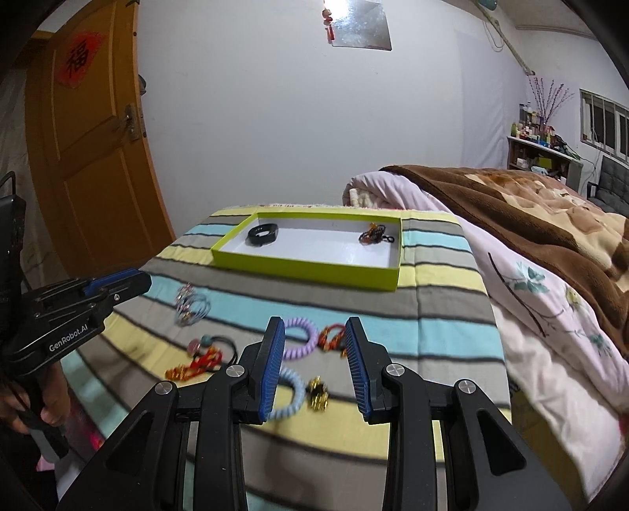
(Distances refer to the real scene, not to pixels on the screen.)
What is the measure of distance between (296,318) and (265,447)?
0.463 feet

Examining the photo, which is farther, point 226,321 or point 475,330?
point 226,321

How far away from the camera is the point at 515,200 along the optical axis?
1.751 feet

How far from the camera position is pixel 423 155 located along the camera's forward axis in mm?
1425

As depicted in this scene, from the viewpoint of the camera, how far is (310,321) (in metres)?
0.253

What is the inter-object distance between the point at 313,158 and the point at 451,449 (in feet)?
4.718

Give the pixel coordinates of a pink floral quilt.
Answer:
(550, 314)

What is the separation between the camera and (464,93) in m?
1.195

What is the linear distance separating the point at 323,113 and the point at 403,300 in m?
1.284

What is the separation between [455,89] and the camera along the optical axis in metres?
1.172

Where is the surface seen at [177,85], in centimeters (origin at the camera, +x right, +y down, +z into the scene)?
(-74.1, -97.9, 89.7)

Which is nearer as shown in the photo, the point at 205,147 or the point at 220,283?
the point at 220,283

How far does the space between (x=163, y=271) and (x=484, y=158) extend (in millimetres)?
2255

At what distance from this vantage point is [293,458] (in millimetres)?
138

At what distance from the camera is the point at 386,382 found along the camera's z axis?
0.243 feet

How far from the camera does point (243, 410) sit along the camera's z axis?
0.211 ft

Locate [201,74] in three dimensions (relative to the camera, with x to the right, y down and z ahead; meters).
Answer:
(-0.603, -1.030, 0.899)

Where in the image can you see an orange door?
[91, 165]

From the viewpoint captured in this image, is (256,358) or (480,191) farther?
(480,191)
